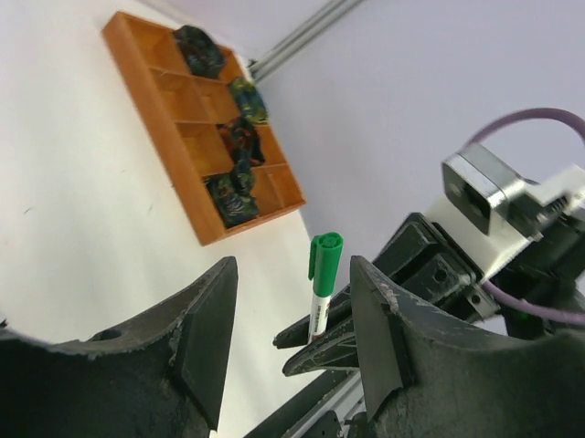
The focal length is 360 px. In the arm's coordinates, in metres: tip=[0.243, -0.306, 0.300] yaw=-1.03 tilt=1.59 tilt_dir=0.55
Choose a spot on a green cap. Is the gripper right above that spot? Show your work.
Green cap: pixel (325, 245)
Spot straight below the gripper: (13, 391)
Offset right in the picture: about 0.014 m
Offset up in the picture: about 0.014 m
Picture right, in the arm's axes = (cos(yaw), sin(yaw)) = (cos(-1.03), sin(-1.03)) = (0.515, -0.857)
Picture up, in the arm's axes = (-sin(yaw), cos(yaw)) = (0.857, 0.515)
Move = offset right * picture right + offset up * picture up = 0.014 * (0.515, -0.857) + 0.014 * (0.857, 0.515) = (0.019, -0.005) m
New position = tip + move = (0.243, -0.306) + (0.019, -0.005) = (0.262, -0.311) m
Distance to move = sqrt(0.019^2 + (-0.005)^2) = 0.01965 m
Lined up (within 0.02 m)? 0.01965 < 0.02, so yes
